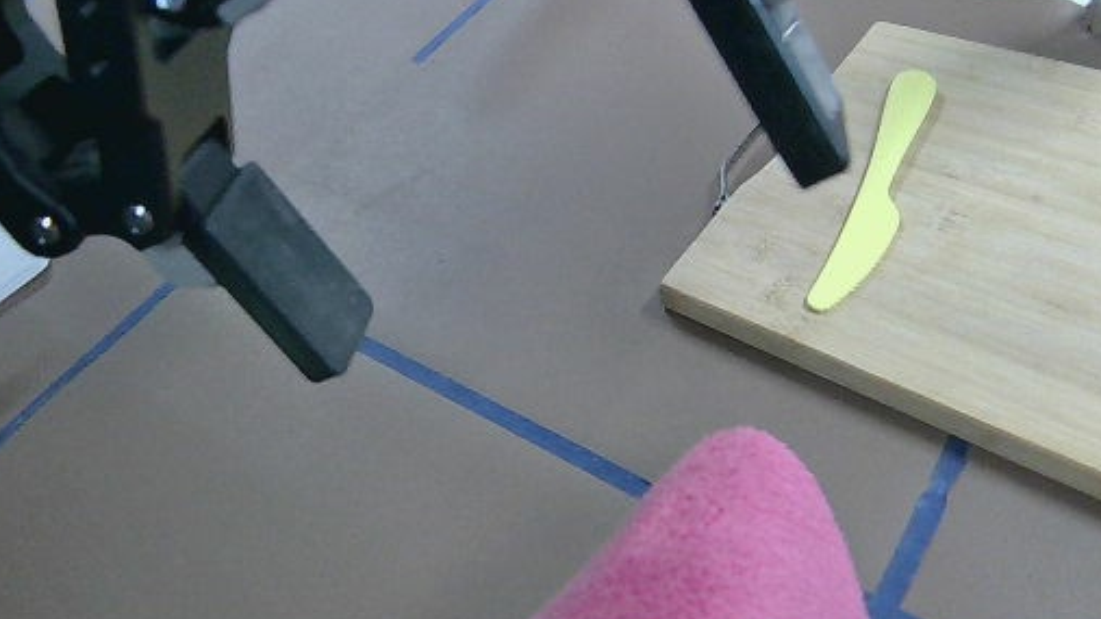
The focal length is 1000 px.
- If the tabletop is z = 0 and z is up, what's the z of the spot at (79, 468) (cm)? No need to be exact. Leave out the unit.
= 0
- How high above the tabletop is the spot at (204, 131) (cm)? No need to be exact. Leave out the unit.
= 28
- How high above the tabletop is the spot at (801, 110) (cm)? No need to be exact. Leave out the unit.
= 28
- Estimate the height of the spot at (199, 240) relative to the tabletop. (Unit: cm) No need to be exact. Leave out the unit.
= 26
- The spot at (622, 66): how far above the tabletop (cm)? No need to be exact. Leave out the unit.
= 0
